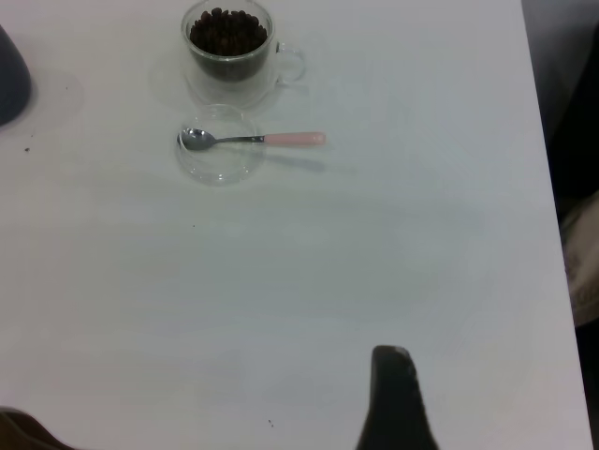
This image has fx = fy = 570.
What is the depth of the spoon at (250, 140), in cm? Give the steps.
Physical size ≈ 14.3 cm
Edge pixels: (178, 138), (323, 143)
Apparent size = √((323 - 178)² + (143 - 138)²) = 145 px
Distance = focal length · physical size / apparent size = 570 · 14.3 / 145 = 56.2 cm
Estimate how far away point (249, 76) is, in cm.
56.7
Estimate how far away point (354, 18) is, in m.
0.666
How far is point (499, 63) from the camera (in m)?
0.639
